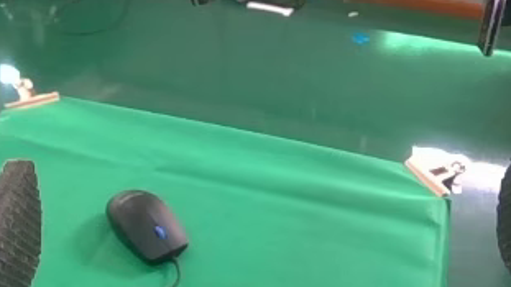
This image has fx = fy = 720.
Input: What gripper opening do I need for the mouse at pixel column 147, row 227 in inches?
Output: 2.3 in
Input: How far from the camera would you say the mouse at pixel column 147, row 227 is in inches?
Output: 28.8 in
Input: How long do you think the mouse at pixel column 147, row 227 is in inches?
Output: 3.4 in
